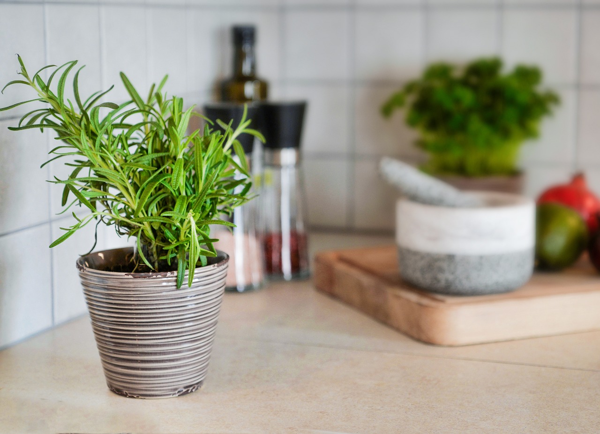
Test: the pepper grinder seen at (x=243, y=214) width greater than 2 cm?
A: No
B: Yes
Answer:
B
How broad is the stone pestle seen at (x=424, y=186)?
A: 2.8 cm
B: 1.5 cm
Answer:
A
how long the pepper grinder seen at (x=243, y=214) is?
A: 20.1 cm
B: 36.6 cm
Answer:
A
What's the distance from my viewpoint to the ribbed ceramic pot seen at (x=152, y=323)?
A: 163.9 cm
B: 88.3 cm
Answer:
B
Who's farther from the camera here, the dark glass bottle seen at (x=244, y=70) or the gray and white mortar seen at (x=467, y=245)?
A: the dark glass bottle
B: the gray and white mortar
Answer:
A
will need to grip the ribbed ceramic pot seen at (x=152, y=323), how wide is it
A: 13.1 cm
B: 25.3 cm
Answer:
A
how wide would u say the gray and white mortar seen at (x=467, y=245) is
A: 13.0 cm
B: 6.5 cm
C: 3.3 cm
D: 1.6 cm
Answer:
A
